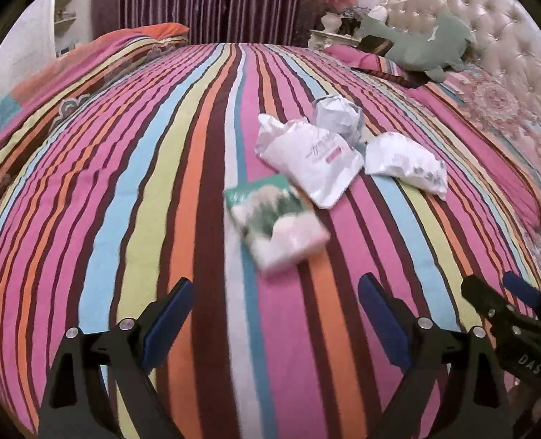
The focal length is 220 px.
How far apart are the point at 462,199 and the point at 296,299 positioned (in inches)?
11.32

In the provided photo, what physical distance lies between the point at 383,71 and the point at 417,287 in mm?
916

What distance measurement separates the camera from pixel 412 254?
0.162 m

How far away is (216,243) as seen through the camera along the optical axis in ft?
0.504

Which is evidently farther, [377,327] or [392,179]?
[392,179]

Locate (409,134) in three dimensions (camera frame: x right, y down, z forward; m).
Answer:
(0.261, -0.163, 0.333)

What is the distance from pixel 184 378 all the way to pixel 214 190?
148 mm

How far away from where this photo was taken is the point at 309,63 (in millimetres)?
632

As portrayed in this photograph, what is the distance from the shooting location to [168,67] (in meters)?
0.488

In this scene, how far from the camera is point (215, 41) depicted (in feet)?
5.902

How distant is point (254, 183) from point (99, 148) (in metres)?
0.235

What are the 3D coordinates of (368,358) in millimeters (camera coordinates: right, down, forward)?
(61, 88, 109)

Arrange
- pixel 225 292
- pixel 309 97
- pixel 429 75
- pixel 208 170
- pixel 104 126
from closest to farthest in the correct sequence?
pixel 225 292 < pixel 208 170 < pixel 104 126 < pixel 309 97 < pixel 429 75

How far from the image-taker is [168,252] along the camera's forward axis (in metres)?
0.144

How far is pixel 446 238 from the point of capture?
0.177m

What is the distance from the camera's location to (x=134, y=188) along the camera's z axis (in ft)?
0.587

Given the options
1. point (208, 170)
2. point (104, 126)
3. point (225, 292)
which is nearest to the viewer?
point (225, 292)

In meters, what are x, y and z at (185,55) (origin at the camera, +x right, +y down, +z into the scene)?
(-0.341, -0.656, 0.648)

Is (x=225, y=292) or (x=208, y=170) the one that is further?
(x=208, y=170)

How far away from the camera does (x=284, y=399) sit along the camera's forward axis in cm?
9.3

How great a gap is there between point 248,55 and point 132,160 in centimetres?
69.9

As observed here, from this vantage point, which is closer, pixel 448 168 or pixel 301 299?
pixel 301 299

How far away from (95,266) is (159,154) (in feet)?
0.452
